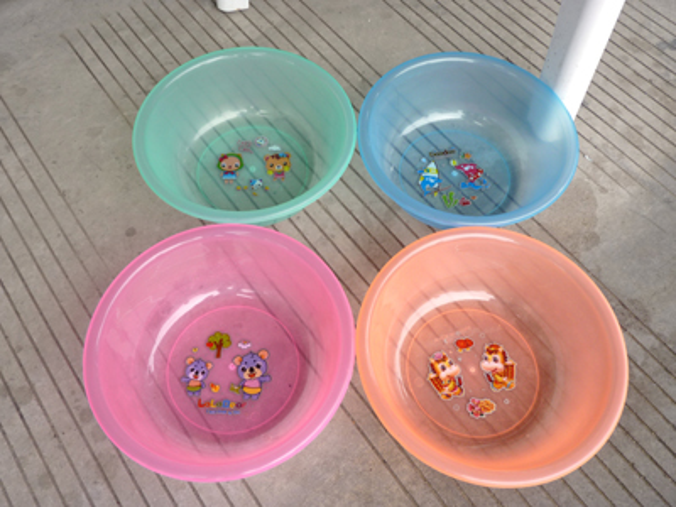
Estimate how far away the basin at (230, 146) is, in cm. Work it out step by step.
Opposite edges: (131, 135), (356, 135)
Physical size ≈ 34.9 cm
Size in pixels = 356 − 131 = 225 px
Focal length ≈ 570 px
Depth = focal length × physical size / size in pixels = 570 × 34.9 / 225 = 88.4 cm
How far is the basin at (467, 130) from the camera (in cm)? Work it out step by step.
Opposite edges: (357, 142), (579, 142)
Physical size ≈ 34.4 cm
Size in pixels = 579 − 357 = 222 px
Depth = focal length × physical size / size in pixels = 570 × 34.4 / 222 = 88.3 cm
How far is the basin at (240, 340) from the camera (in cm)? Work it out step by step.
Opposite edges: (82, 353), (354, 353)
Physical size ≈ 35.0 cm
Size in pixels = 354 − 82 = 272 px
Depth = focal length × physical size / size in pixels = 570 × 35.0 / 272 = 73.3 cm
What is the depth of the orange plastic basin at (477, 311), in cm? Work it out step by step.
Opposite edges: (356, 357), (628, 357)
Physical size ≈ 35.1 cm
Size in pixels = 628 − 356 = 272 px
Depth = focal length × physical size / size in pixels = 570 × 35.1 / 272 = 73.6 cm
